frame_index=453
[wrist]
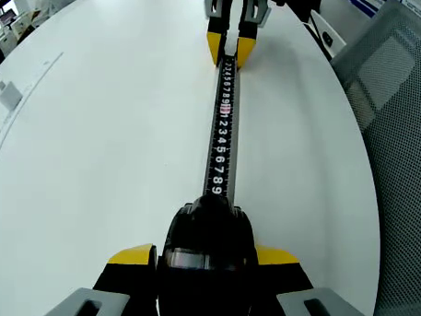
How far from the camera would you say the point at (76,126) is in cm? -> ~21.2cm
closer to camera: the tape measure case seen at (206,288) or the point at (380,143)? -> the tape measure case seen at (206,288)
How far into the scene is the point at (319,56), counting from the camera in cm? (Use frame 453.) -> ~28.8cm
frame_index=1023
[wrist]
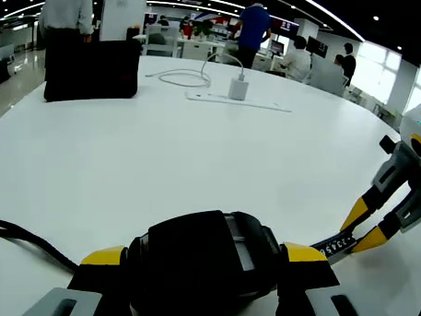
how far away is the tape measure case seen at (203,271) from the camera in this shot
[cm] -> ~6.6cm
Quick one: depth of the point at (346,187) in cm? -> ~27.5cm
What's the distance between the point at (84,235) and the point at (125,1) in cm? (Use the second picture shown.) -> ~542.4cm
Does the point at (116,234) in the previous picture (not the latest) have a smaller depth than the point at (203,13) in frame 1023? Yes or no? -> yes
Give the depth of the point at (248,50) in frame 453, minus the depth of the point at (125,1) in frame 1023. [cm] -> -312.0cm
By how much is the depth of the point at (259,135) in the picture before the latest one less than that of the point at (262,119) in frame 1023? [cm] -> 22.4cm
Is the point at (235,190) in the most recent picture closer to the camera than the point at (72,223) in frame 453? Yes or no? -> no
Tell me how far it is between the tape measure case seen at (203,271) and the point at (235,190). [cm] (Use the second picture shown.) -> ~16.6cm
